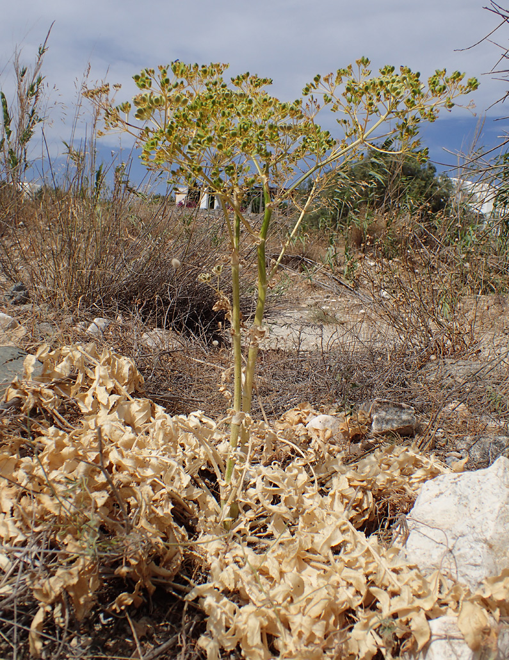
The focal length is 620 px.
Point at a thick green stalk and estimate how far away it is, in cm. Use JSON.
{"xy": [237, 352], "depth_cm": 134.6}
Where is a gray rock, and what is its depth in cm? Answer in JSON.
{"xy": [392, 418], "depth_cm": 174.2}
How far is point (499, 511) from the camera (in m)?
1.245
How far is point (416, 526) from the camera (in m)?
1.294
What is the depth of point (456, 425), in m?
1.750
